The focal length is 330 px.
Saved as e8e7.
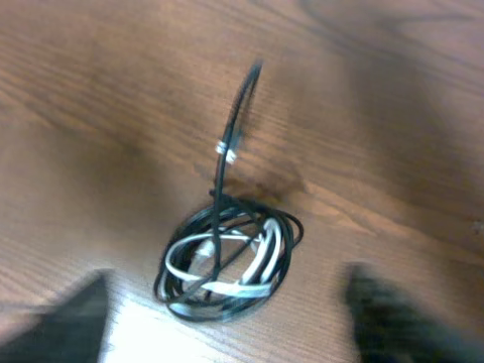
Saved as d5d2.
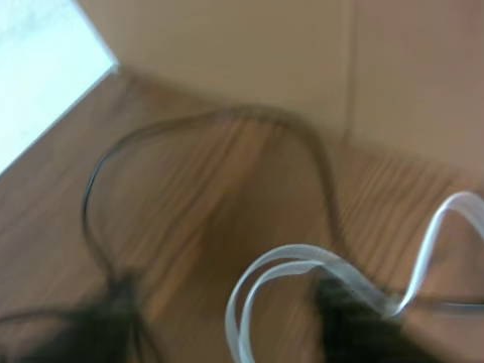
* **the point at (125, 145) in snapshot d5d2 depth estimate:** 17.9 in
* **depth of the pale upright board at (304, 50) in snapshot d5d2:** 11.4 in
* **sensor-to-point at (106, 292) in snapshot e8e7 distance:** 3.4 in
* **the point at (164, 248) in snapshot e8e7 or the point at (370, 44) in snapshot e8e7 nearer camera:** the point at (164, 248) in snapshot e8e7
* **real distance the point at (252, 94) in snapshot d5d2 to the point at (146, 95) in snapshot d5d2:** 8.5 in
